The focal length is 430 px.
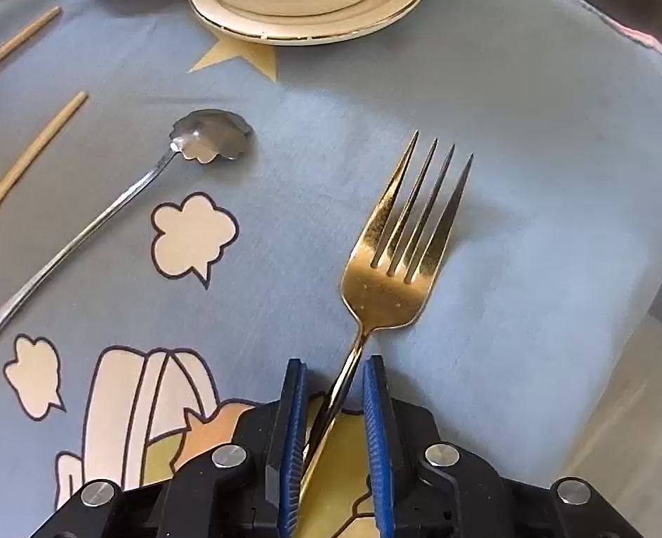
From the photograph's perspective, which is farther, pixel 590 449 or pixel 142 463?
pixel 590 449

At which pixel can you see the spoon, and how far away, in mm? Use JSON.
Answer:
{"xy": [91, 233], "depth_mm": 138}

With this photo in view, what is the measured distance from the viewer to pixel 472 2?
6.14 inches

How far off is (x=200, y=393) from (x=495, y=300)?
0.319ft

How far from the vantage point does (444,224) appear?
136mm

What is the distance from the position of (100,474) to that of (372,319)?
0.347 feet

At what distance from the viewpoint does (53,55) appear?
159 millimetres

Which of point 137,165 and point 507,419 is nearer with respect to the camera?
point 507,419

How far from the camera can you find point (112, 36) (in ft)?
0.525

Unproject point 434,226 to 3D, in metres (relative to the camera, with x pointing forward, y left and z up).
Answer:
(0.136, -0.033, 0.014)

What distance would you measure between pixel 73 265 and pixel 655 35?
1.414 ft

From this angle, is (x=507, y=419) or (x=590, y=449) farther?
(x=590, y=449)

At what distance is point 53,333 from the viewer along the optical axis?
130mm

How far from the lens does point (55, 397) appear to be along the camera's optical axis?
12.5cm

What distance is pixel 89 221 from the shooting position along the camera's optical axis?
5.51 inches

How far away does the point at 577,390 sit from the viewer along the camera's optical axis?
0.123m

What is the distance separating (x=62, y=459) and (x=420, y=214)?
150 millimetres

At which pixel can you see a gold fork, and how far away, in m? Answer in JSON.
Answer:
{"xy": [394, 254], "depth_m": 0.134}

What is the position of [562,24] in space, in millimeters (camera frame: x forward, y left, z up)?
(154, -105, 112)
